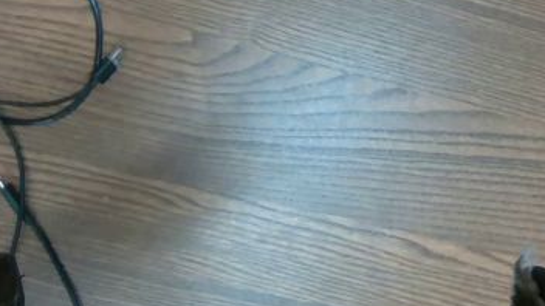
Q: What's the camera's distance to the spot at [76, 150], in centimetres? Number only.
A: 39.2
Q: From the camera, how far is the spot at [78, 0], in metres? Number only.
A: 0.388
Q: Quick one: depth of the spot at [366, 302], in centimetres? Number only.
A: 43.0
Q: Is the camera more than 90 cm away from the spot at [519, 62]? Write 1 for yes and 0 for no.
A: 0
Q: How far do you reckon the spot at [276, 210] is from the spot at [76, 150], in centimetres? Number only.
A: 16.5
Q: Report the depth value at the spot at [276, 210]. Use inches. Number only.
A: 16.4
